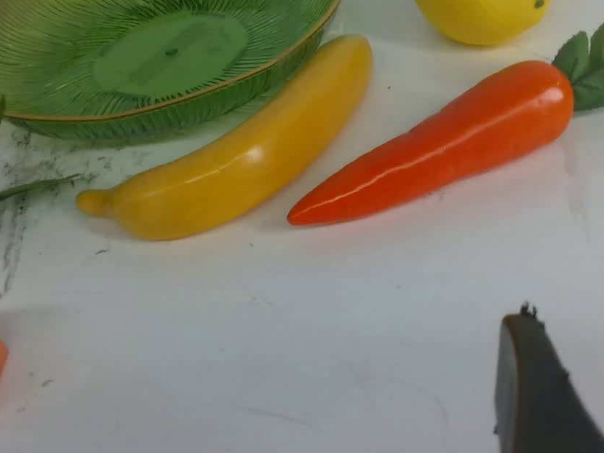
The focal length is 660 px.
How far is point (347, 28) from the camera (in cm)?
43.7
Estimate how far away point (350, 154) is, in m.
0.346
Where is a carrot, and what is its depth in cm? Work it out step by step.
Pixel: (509, 115)
Endpoints: (477, 84), (507, 162)
Span in pixels = √((507 - 477)² + (162 - 84)²) = 84 px
Real span ≈ 4.0 cm
Distance = focal length × real span / span in pixels = 660 × 4.0 / 84 = 31.4 cm
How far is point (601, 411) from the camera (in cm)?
22.7
